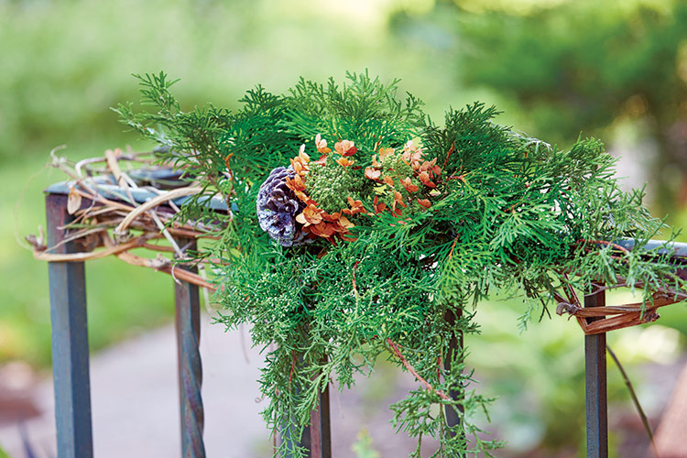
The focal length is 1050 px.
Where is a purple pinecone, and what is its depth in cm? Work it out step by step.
Pixel: (280, 209)
Edge pixels: (273, 169), (288, 245)
Apparent span = sqrt((288 - 273)**2 + (245 - 169)**2) = 77 px
Physical span ~ 7.0 cm
Depth = focal length * physical span / apparent span = 1050 * 7.0 / 77 = 95.5 cm
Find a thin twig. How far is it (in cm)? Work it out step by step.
Pixel: (414, 371)
Edge pixels: (387, 338), (447, 400)
Apparent span = sqrt((447 - 387)**2 + (400 - 338)**2) = 86 px
Physical span ~ 7.4 cm
Depth = focal length * physical span / apparent span = 1050 * 7.4 / 86 = 90.3 cm
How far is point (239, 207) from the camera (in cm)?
101.0
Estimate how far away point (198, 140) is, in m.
0.990
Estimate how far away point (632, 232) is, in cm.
91.3
